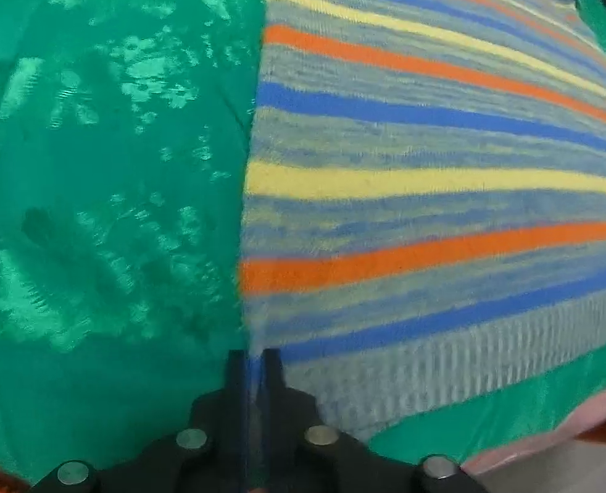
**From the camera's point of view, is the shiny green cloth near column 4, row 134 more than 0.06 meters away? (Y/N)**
Y

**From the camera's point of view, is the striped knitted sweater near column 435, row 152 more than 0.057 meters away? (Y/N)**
Y

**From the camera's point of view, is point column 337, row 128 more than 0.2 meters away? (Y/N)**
N

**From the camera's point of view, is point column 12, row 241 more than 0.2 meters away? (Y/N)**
N

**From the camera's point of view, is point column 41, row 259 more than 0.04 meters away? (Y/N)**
Y

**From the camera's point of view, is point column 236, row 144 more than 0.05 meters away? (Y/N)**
Y

